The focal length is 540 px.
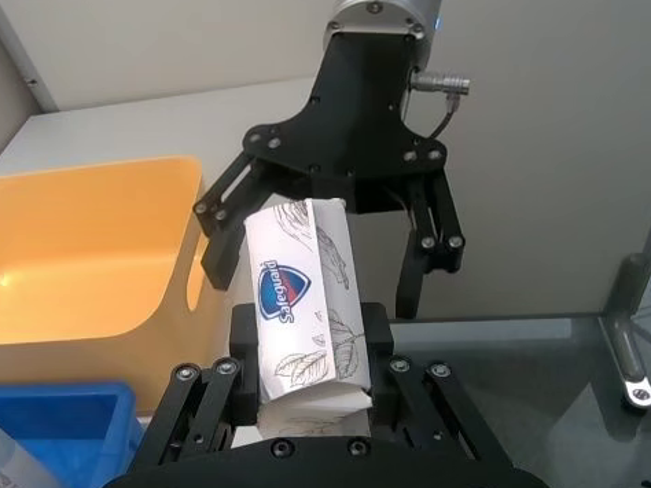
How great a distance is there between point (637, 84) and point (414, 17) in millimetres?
731

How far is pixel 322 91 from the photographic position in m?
0.254

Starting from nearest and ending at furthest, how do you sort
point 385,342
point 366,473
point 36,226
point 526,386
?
1. point 366,473
2. point 385,342
3. point 36,226
4. point 526,386

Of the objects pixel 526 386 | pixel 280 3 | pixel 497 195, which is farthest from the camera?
pixel 526 386

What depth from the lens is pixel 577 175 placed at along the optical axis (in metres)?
0.972

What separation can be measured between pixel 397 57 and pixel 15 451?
0.299m

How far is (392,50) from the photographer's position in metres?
0.271

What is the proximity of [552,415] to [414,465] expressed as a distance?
3.898ft

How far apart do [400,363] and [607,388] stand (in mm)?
1236

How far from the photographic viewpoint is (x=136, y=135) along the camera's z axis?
0.784 metres

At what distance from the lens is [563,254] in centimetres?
110.8

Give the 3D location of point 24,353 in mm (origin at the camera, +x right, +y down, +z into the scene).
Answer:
(-207, 75, 353)

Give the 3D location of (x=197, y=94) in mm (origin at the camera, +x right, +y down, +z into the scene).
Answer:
(-204, -236, 851)

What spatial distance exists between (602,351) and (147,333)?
121.1 cm

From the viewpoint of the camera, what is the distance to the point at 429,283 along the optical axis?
1.169 meters

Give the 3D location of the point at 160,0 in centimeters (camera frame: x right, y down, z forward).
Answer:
(-23.1, -33.9, 74.9)

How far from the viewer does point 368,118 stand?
0.793 ft

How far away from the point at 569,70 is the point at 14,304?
81.4 cm

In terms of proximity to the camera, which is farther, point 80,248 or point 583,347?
point 583,347

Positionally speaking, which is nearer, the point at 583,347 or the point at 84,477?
the point at 84,477

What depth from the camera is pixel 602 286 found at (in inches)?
46.23

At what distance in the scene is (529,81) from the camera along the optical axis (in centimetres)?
84.8
